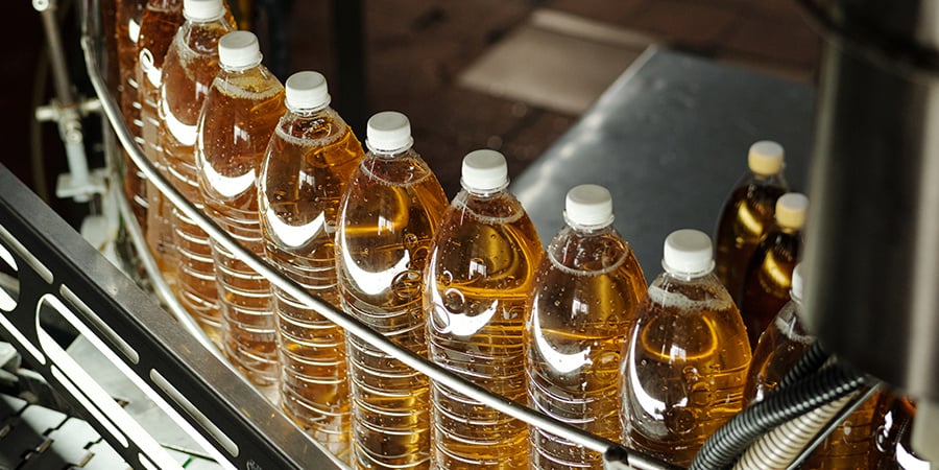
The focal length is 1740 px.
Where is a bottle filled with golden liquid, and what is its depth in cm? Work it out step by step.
Position in the image: (309, 254)
Edges: (303, 72), (328, 448)
Size in pixels = √((328 - 303)² + (448 - 72)²) = 377 px
True size ≈ 30.0 cm
Distance from the camera = focal length · true size / size in pixels = 1740 · 30.0 / 377 = 138.5 cm
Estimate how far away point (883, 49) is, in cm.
88.1
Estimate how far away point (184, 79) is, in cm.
148.3
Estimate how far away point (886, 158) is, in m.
0.90
